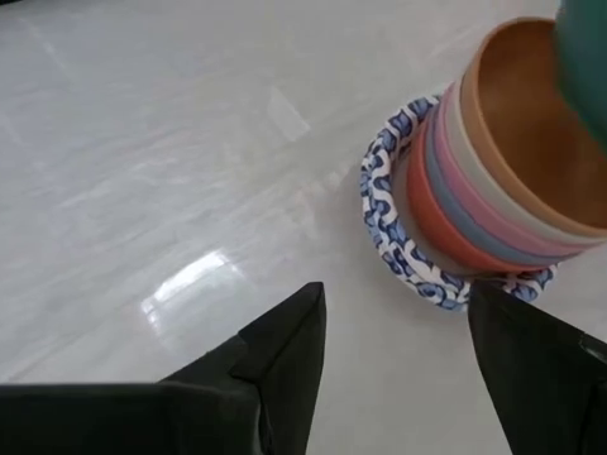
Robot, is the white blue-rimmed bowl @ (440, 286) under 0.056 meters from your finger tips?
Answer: No.
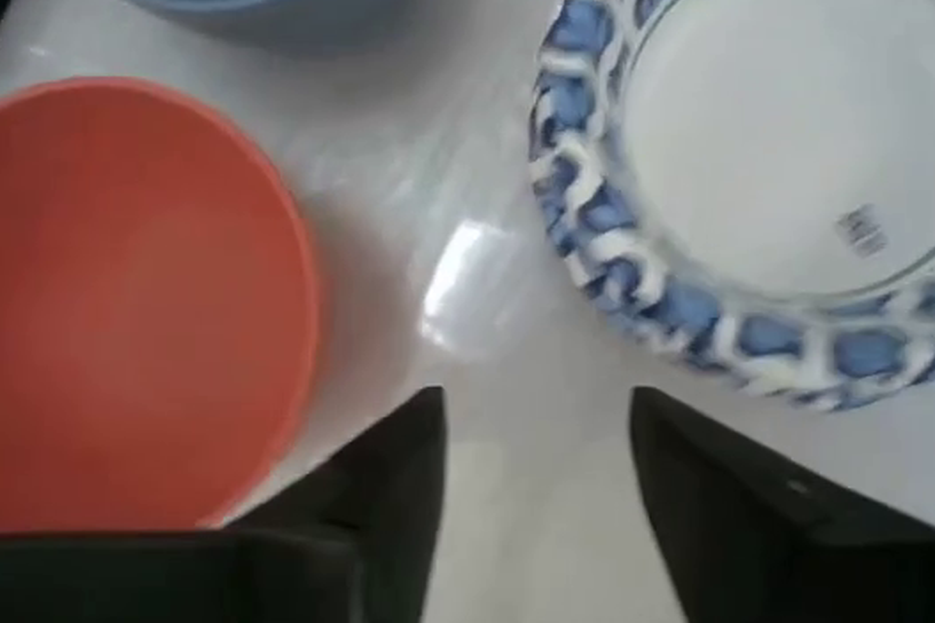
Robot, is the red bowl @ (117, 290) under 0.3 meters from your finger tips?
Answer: Yes.
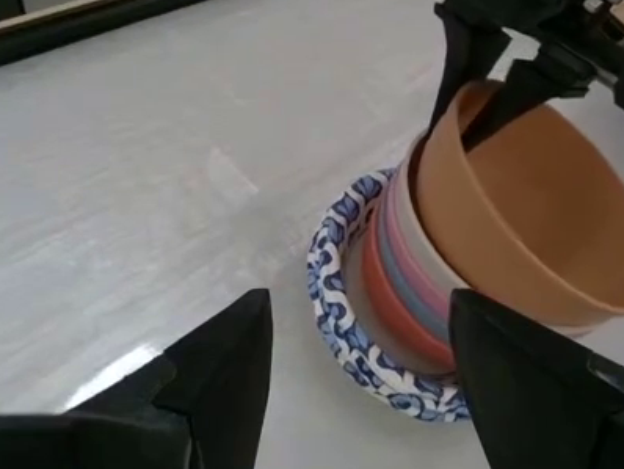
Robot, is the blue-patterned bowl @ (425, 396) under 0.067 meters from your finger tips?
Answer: No.
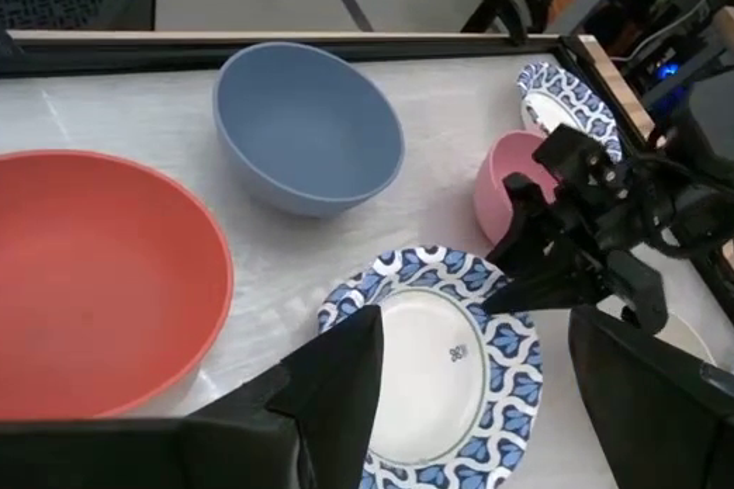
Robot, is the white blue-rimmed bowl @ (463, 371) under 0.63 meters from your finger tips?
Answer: Yes.
